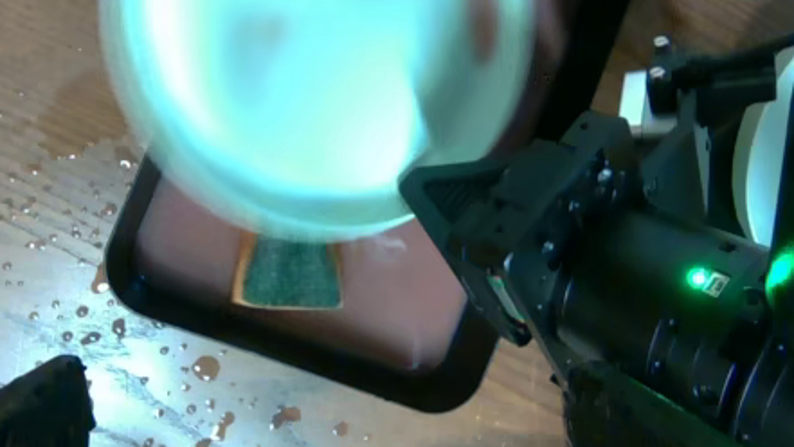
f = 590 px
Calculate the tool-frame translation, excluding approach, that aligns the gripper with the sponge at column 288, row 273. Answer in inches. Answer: Move 0.8 inches left and 3.7 inches down.
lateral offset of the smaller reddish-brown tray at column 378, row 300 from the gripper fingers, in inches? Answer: Approximately 1.0 inches right.
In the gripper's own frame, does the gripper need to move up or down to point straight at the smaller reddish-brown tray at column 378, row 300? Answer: The gripper should go down.
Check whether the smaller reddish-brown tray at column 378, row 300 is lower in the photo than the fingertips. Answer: No.
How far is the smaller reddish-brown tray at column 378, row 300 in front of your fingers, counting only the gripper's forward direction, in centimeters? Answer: Roughly 18.2 centimeters ahead of the tips.
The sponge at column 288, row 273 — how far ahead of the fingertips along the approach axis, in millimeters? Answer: Roughly 168 millimeters.
